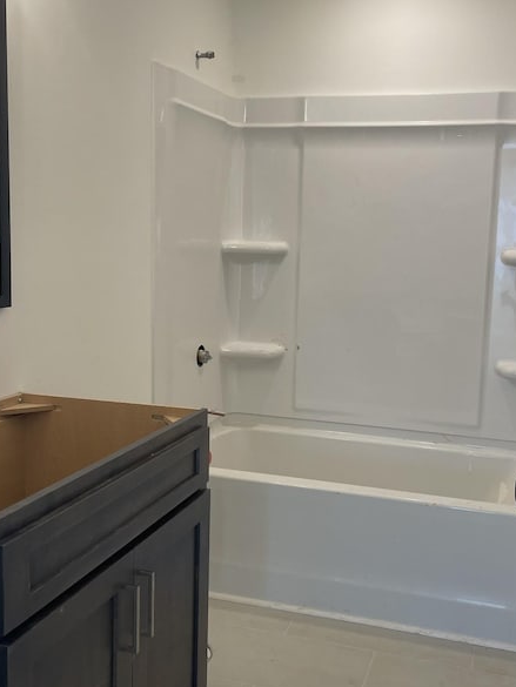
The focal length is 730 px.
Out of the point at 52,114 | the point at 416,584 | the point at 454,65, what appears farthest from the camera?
the point at 454,65

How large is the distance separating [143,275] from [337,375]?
1169 millimetres

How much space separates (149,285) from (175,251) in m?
0.26

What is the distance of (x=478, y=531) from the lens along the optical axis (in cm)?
250

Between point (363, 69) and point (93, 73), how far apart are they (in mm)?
1432

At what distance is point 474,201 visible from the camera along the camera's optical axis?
10.4ft

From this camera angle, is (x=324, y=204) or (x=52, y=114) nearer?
(x=52, y=114)

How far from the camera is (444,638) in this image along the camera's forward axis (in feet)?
8.31

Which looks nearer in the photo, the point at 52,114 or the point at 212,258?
the point at 52,114

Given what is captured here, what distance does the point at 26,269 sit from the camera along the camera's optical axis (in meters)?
2.06

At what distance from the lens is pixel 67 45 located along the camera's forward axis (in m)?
2.17

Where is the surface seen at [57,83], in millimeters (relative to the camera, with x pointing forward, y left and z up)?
(2128, 581, 753)

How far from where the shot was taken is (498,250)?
3.15m

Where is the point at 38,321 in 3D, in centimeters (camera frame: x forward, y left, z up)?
(212, 63, 6)

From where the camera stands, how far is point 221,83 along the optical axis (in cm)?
332

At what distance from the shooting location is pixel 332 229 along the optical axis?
3.39m

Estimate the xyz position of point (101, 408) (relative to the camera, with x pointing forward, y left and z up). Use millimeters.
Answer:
(1927, 407, -168)

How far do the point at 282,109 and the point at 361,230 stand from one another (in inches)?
26.4

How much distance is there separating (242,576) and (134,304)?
110cm

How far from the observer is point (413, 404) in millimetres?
3352

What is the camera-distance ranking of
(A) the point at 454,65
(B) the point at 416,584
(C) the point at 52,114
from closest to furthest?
(C) the point at 52,114 → (B) the point at 416,584 → (A) the point at 454,65

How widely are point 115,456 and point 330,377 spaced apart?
2.09 metres

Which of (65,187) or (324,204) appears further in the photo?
(324,204)
